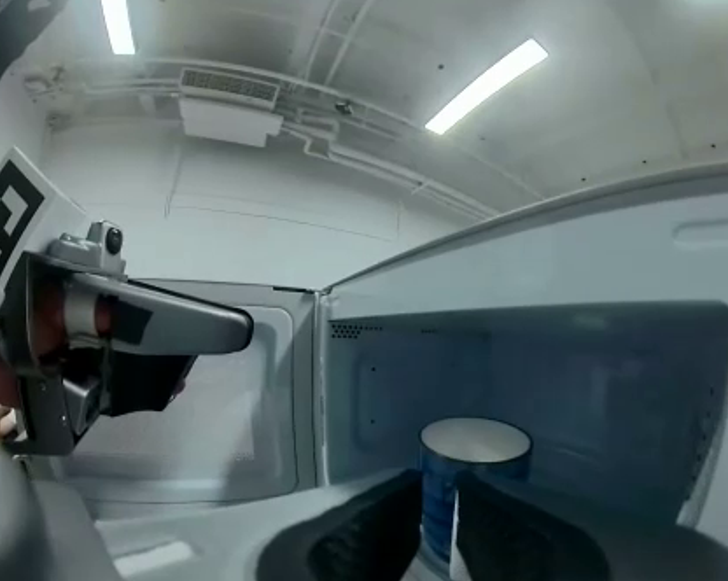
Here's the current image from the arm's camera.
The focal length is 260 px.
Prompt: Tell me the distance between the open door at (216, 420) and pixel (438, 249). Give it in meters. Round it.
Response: Roughly 0.3 m.

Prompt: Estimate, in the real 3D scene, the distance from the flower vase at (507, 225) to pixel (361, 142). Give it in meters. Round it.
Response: This photo doesn't show any flower vase.

